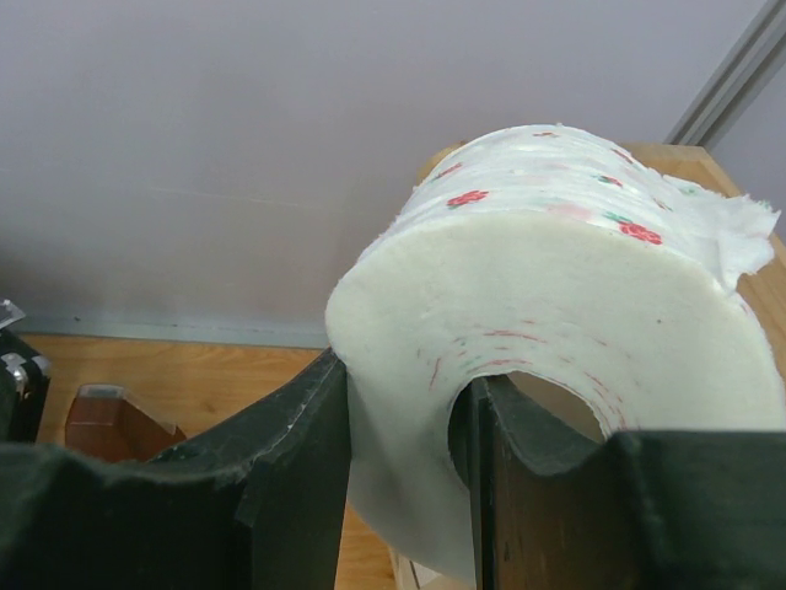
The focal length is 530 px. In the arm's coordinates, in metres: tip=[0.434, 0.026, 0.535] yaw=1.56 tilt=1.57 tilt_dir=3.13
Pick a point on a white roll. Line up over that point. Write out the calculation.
White roll: pixel (553, 267)
Spot straight below the gripper: (409, 355)
Error right in the image ≈ 0.014 m
Error up in the image ≈ -0.016 m (measured in the arm's xy plane; from this camera angle, the point appears above the landing spot)
Image right, in the arm's axes = (cos(yaw), sin(yaw)) = (cos(1.56), sin(1.56)) = (0.011, 1.000)
Image up, in the arm's axes = (-sin(yaw), cos(yaw)) = (-1.000, 0.011)
Move = error right × image right + error up × image up = 0.014 × (0.011, 1.000) + (-0.016) × (-1.000, 0.011) = (0.016, 0.014) m
Goal = tip + move = (0.434, 0.026) + (0.016, 0.014) = (0.450, 0.040) m
Length of the move = √(0.016² + 0.014²) = 0.021 m
Lined up to begin with (within 0.02 m)? 0.021 ≥ 0.02, so no
